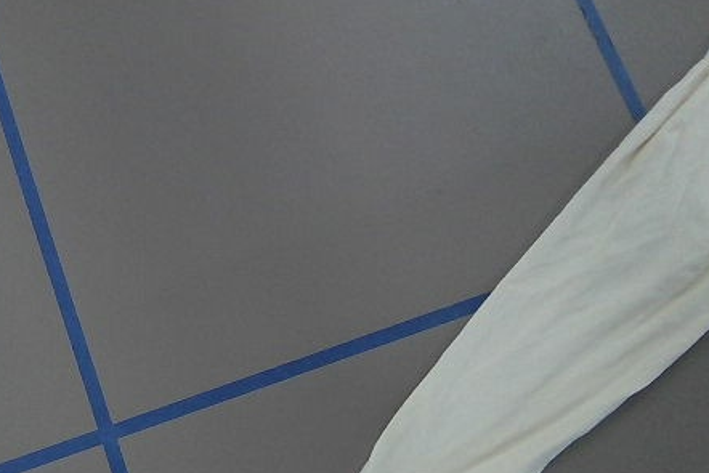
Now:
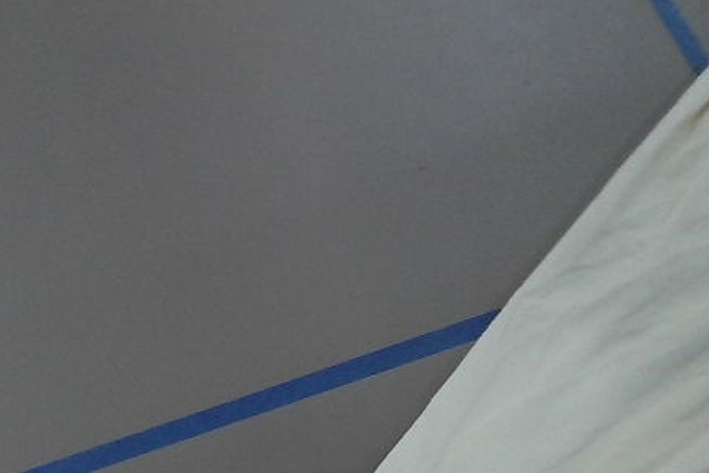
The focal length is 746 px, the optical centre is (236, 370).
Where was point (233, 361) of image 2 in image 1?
[306, 329]
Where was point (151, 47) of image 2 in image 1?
[240, 94]
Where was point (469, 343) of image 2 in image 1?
[468, 316]
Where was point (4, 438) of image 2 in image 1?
[151, 382]
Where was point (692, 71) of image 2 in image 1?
[632, 119]
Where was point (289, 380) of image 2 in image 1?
[345, 342]
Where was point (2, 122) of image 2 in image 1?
[133, 152]
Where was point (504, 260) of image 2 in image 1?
[493, 258]
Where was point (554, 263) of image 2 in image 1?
[527, 261]
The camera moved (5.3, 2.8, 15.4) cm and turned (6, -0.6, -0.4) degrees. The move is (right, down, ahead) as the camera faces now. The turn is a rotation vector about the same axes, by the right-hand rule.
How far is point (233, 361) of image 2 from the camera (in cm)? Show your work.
In image 1: (306, 329)
Lens distortion: small
Corrected for the turn = (306, 329) rotated by (-6, 0.6, 0.4) degrees = (314, 408)
Disparity in x = 314 - 233 = 81 px
Pixels from centre = 314 - 236 = 78 px
Depth = (focal length * move right - pixels from centre * move ahead) / disparity = (746 * 5.3 - 78 * 15.4) / 81 = (3953.8 - 1201.2) / 81 = 2752.6 / 81 = 34.0 cm
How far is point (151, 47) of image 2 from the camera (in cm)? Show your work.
In image 1: (240, 94)
Lens distortion: small
Corrected for the turn = (240, 94) rotated by (-6, 0.6, 0.4) degrees = (249, 180)
Disparity in y = 180 - 47 = 133 px
Pixels from centre = 180 - 370 = -190 px
Depth = (focal length * move down - pixels from centre * move ahead) / disparity = (746 * 2.8 - (-190) * 15.4) / 133 = (2088.8 - (-2926)) / 133 = 5014.8 / 133 = 37.7 cm
